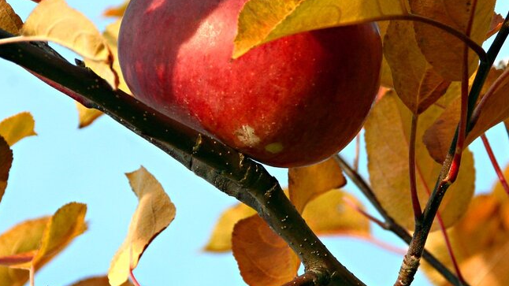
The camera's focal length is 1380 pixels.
[INFO] spatial distance point (265, 121) to the apple near (254, 83) (mm): 12
[INFO] the apple near (254, 83) observed depth (mm): 400
[INFO] point (323, 94) camera range (mm): 406
[INFO] camera-to-point (178, 20) distance (mm): 408
[INFO] point (223, 59) range from camera (mm): 398
[INFO] point (265, 121) depth (from camera) (mm): 404
